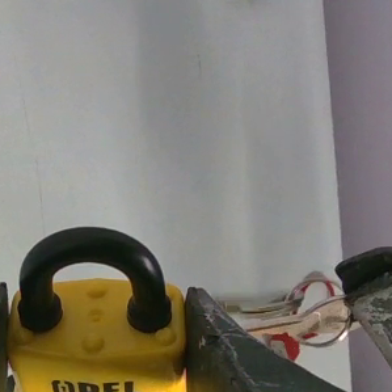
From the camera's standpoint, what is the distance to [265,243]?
0.598m

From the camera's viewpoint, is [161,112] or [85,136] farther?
[161,112]

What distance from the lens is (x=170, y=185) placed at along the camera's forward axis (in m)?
0.502

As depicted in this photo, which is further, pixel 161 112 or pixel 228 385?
pixel 161 112

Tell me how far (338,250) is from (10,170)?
45.1 cm

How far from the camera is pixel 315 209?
0.679 metres

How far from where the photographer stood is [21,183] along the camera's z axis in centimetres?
38.9

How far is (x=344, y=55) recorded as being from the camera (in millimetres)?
786

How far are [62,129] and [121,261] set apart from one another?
31.7cm

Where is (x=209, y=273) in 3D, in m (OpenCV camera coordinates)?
(0.010, 0.072, 0.527)

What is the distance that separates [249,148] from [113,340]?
48.1cm

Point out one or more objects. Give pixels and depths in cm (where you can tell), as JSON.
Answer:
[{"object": "ring", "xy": [303, 314]}, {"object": "yellow padlock", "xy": [98, 369], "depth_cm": 12.8}]

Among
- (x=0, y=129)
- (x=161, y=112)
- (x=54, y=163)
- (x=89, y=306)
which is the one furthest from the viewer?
(x=161, y=112)

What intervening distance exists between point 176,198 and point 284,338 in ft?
0.627

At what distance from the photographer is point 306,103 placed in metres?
0.692

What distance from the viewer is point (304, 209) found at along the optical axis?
66.3 cm

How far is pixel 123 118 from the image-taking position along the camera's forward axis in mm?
470

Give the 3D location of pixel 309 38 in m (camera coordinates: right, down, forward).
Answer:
(0.132, -0.187, 0.715)
